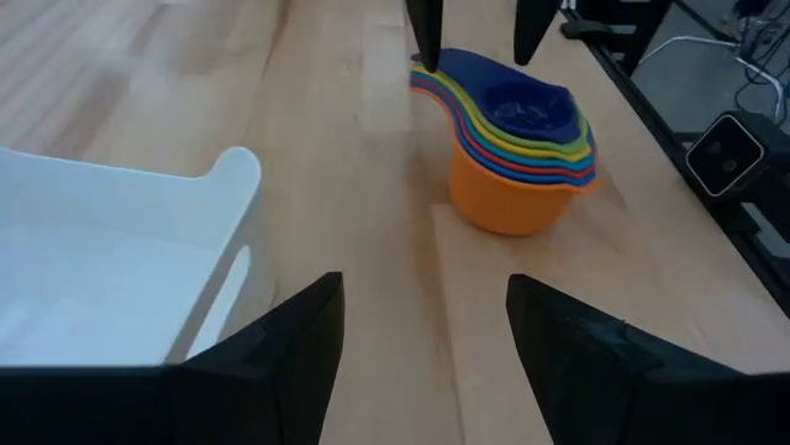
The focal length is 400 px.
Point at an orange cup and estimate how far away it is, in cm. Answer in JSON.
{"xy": [514, 208], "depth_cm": 22.6}
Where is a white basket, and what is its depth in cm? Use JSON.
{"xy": [127, 240], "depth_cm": 23.1}
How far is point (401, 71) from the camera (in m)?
0.377
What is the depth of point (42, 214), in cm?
22.9
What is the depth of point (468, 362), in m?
0.199
